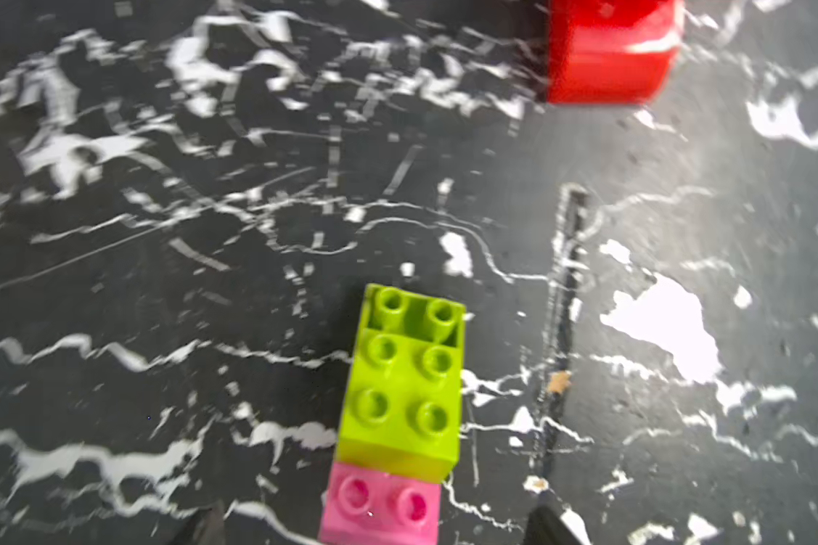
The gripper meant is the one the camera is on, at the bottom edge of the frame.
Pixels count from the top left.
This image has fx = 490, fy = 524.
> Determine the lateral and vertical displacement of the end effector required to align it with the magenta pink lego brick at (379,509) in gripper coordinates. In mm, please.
right 1; down 28
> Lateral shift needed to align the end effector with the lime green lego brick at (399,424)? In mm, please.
right 6
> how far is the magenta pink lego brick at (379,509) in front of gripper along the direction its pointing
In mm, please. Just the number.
27
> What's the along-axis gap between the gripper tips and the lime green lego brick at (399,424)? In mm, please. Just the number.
33
